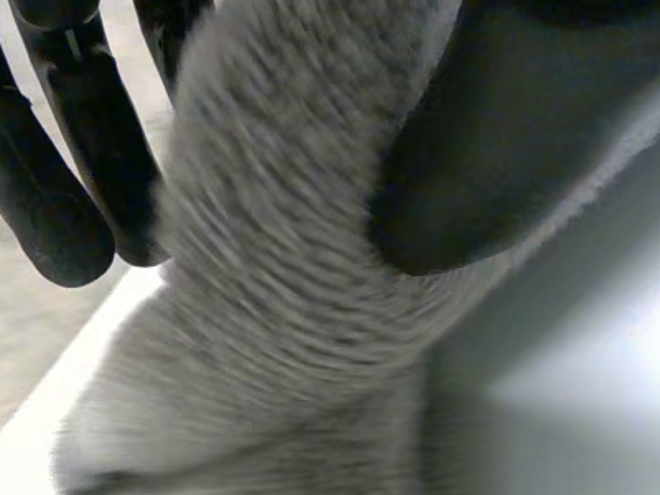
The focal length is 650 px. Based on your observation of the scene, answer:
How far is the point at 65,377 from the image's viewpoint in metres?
0.500

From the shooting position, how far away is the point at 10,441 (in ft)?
1.547

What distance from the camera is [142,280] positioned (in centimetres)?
56.2

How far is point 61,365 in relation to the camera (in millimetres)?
524

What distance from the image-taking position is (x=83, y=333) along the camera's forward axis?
55.2cm

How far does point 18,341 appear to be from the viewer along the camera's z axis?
525 mm

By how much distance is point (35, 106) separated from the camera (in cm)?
57.2
